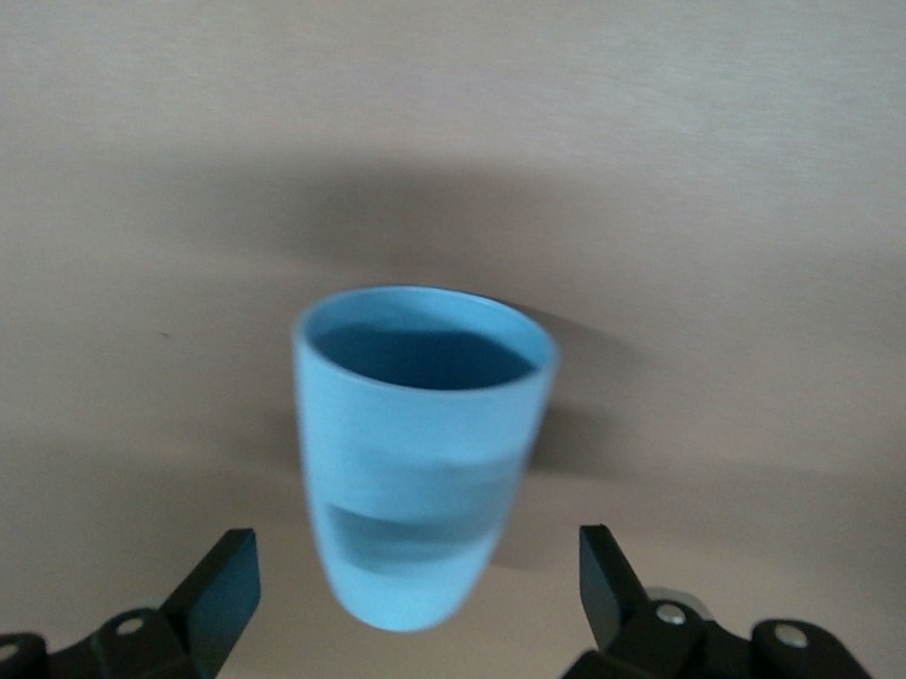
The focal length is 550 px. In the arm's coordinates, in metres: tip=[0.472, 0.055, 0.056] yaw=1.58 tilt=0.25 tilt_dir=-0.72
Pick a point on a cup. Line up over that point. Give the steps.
Cup: pixel (442, 487)
Where the gripper would land: (422, 535)
Offset right in the picture: about 0.007 m
Offset up in the picture: about 0.018 m
Picture right, in the arm's axes = (cos(yaw), sin(yaw)) = (cos(1.58), sin(1.58)) = (-0.009, 1.000)
Picture up, in the arm's axes = (-sin(yaw), cos(yaw)) = (-1.000, -0.009)
Move = offset right * picture right + offset up * picture up = 0.007 * (-0.009, 1.000) + 0.018 * (-1.000, -0.009) = (-0.018, 0.007) m
New position = tip + move = (0.472, 0.055) + (-0.018, 0.007) = (0.454, 0.062) m
Distance to move = sqrt((-0.018)^2 + 0.007^2) = 0.019 m
Lined up already (within 0.02 m)? 0.019 < 0.02, so yes
